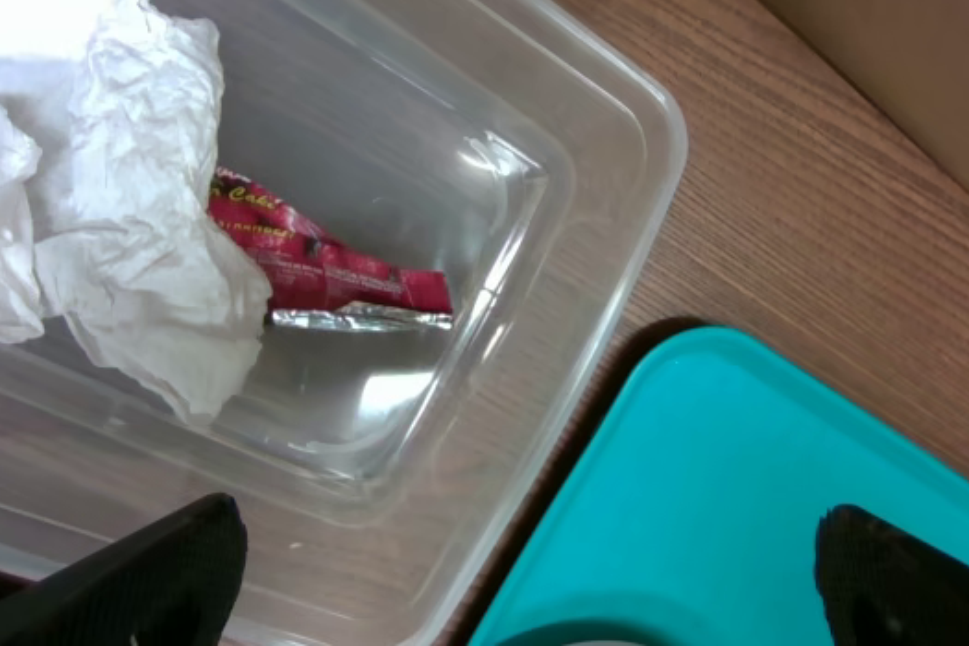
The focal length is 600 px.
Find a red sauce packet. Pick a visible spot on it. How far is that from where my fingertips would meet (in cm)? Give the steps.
Where the fingertips would meet: pixel (527, 527), depth ≈ 9.5 cm
Red sauce packet: pixel (340, 292), depth ≈ 21.8 cm
Forward = object depth − fingertip depth = 21.8 − 9.5 = 12.3 cm
Right of the fingertips ≈ -6.9 cm
Down from the fingertips ≈ -4.2 cm
Distance = √(forward² + right² + down²) = √(12.3² + (-6.9)² + (-4.2)²) = 14.7 cm
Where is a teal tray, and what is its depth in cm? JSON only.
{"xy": [669, 554], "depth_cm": 31.0}
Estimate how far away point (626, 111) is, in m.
0.189
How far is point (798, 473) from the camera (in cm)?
32.7
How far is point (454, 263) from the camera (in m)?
0.263
